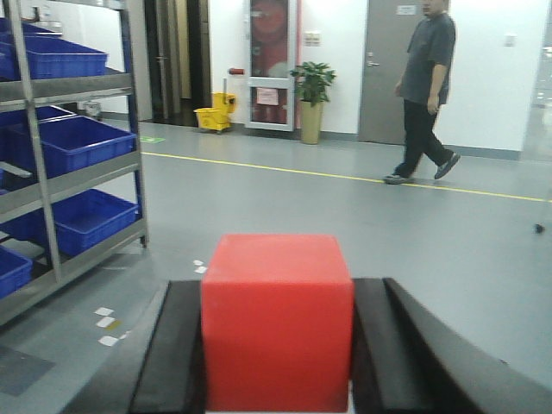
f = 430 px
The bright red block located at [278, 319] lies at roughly 9 centimeters from the camera.
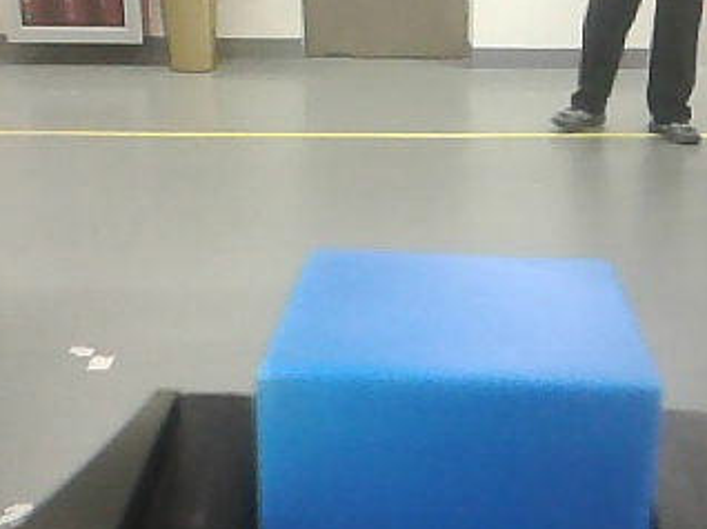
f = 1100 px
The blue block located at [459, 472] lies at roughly 9 centimeters from the camera.
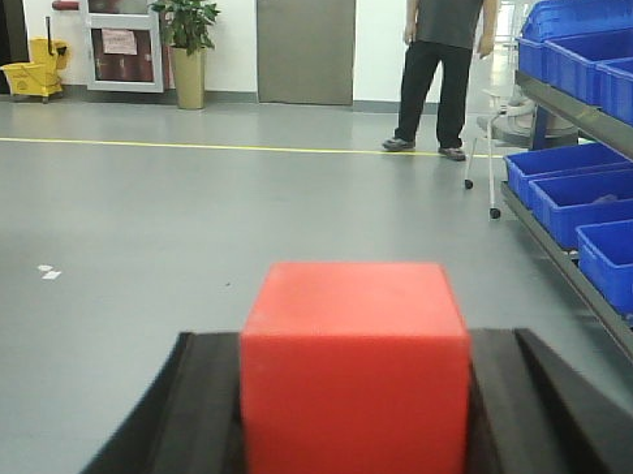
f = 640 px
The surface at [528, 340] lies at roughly 10 centimeters from the camera.
